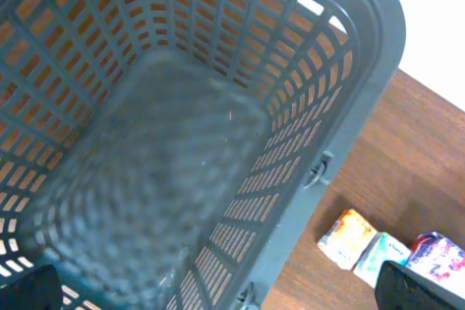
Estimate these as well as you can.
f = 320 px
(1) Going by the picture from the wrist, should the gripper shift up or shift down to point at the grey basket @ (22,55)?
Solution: up
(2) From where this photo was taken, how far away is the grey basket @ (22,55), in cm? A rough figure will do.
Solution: 29
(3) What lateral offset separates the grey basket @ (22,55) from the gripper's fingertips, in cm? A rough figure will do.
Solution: left by 19
